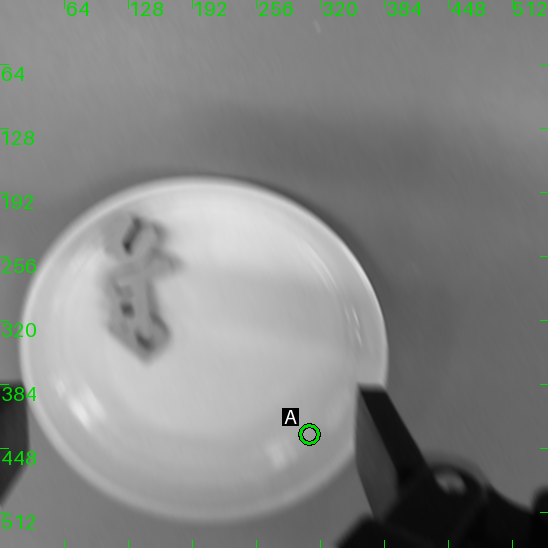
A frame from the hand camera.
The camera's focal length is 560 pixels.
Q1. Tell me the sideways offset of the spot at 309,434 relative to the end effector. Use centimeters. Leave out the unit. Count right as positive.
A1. 5.9

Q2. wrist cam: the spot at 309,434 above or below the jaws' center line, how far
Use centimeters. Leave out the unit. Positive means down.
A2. 8.6

